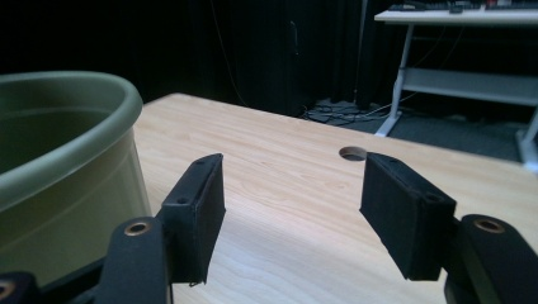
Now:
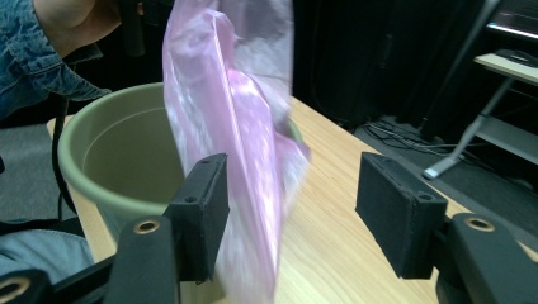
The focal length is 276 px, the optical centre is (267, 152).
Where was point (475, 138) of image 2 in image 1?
[403, 92]
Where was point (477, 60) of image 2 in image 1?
[377, 18]
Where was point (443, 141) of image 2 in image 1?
[378, 105]
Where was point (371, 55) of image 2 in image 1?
[282, 45]
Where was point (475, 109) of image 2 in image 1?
[394, 66]
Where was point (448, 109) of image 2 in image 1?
[371, 74]
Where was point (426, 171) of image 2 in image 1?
[376, 135]
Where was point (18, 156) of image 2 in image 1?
out of view
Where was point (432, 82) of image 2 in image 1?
[348, 55]
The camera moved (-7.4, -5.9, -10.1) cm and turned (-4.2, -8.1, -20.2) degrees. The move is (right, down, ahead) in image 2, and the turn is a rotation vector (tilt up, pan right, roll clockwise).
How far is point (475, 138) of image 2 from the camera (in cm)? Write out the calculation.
Same point in image 1: (403, 92)
Lens distortion: small
Corrected for the turn = (403, 92) rotated by (4.2, 8.1, 20.2) degrees = (475, 128)
Parallax in y = 128 − 138 = -10 px
Pixels from centre = 128 − 152 = -24 px
Depth = (focal length × move down − pixels from centre × move ahead) ÷ parallax = (276 × (-5.9) − (-24) × (-10.1)) ÷ (-10) = (-1628.4 − 242.4) ÷ (-10) = -1870.8 ÷ (-10) = 187.1 cm
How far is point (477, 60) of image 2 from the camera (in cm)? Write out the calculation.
Same point in image 1: (377, 18)
Lens distortion: small
Corrected for the turn = (377, 18) rotated by (4.2, 8.1, 20.2) degrees = (479, 40)
Parallax in y = 40 − 60 = -20 px
Pixels from centre = 40 − 152 = -112 px
Depth = (focal length × move down − pixels from centre × move ahead) ÷ parallax = (276 × (-5.9) − (-112) × (-10.1)) ÷ (-20) = (-1628.4 − 1131.2) ÷ (-20) = -2759.6 ÷ (-20) = 138.0 cm
